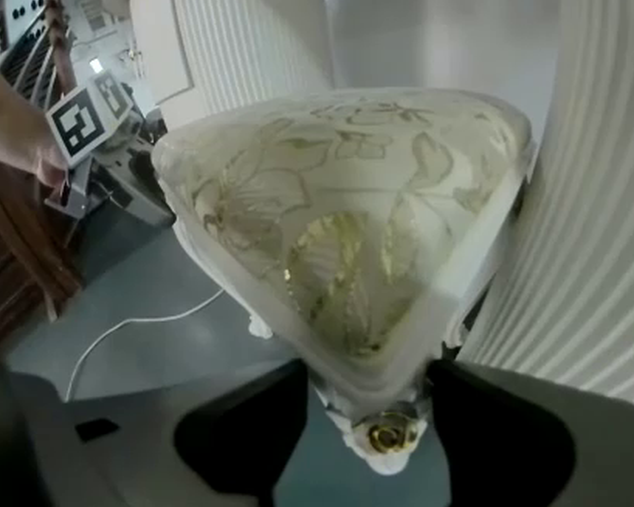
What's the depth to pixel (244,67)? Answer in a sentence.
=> Relative to the camera, pixel (244,67) sits at a depth of 0.319 m.
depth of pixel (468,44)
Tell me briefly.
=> The image puts pixel (468,44) at a depth of 0.311 m.
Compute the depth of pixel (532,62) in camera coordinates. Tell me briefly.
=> From the lens, pixel (532,62) is about 0.238 m away.
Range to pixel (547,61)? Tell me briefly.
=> From the lens, pixel (547,61) is about 0.213 m away.
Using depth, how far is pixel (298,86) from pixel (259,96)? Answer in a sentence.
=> A straight line from pixel (298,86) to pixel (259,96) would be 0.076 m long.
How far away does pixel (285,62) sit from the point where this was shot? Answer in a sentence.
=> Seen from the camera, pixel (285,62) lies at a depth of 0.340 m.
